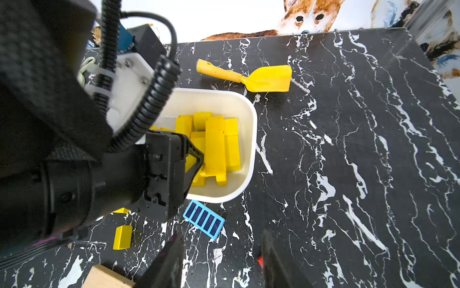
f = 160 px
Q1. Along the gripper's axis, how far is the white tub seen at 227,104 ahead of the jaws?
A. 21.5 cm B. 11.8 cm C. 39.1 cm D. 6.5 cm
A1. A.

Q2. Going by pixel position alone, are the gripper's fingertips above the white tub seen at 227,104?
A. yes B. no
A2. B.

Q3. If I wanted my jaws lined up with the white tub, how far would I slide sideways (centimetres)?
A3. right 0.5 cm

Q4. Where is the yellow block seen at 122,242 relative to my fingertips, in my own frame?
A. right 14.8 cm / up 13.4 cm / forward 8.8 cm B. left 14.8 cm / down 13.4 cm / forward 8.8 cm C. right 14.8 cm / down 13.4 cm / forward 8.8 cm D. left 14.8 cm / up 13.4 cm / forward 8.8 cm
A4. B.

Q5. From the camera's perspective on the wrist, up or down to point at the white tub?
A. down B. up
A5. B.

